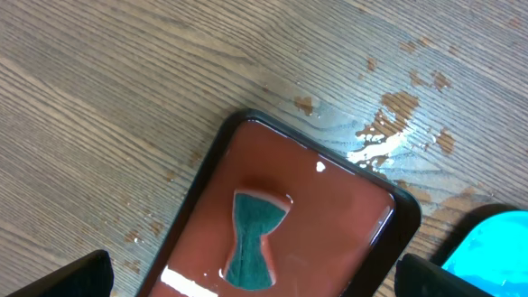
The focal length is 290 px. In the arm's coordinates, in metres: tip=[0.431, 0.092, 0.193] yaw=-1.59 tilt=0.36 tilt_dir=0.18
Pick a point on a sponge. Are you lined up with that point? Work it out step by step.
Sponge: at (260, 207)
Spot straight below the gripper: (269, 178)
Gap right in the image ≈ -0.007 m
Gap up in the image ≈ -0.022 m
Image right, in the arm's axes = (cos(yaw), sin(yaw)) = (cos(-1.59), sin(-1.59)) = (-0.019, -1.000)
Image up, in the arm's axes = (-sin(yaw), cos(yaw)) = (1.000, -0.019)
Move = gap right × image right + gap up × image up = -0.007 × (-0.019, -1.000) + (-0.022) × (1.000, -0.019) = (-0.022, 0.007) m
New position = tip + move = (0.431, 0.092) + (-0.022, 0.007) = (0.409, 0.099) m
Length of the move = √((-0.022)² + 0.007²) = 0.023 m
Lined up (within 0.02 m)? 0.023 ≥ 0.02, so no
